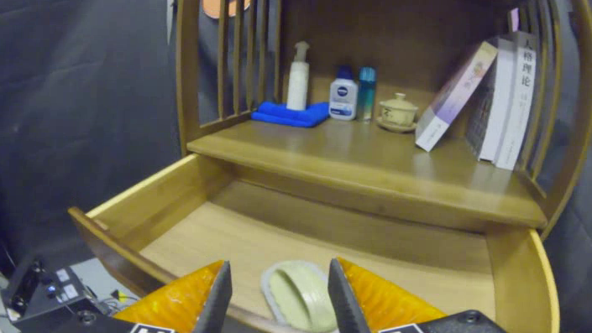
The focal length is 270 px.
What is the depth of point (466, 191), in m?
0.280
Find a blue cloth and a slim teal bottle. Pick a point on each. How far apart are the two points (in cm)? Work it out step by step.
Blue cloth: at (272, 113), depth ≈ 54.7 cm
Slim teal bottle: at (365, 103), depth ≈ 56.7 cm
Difference in the image plane ≈ 20.6 cm
Depth difference = 56.7 - 54.7 = 2.0 cm
Distance = √(difference in the image plane² + depth difference²) = √(20.6² + 2.0²) = 20.7 cm
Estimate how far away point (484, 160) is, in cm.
37.1
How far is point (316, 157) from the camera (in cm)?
38.3
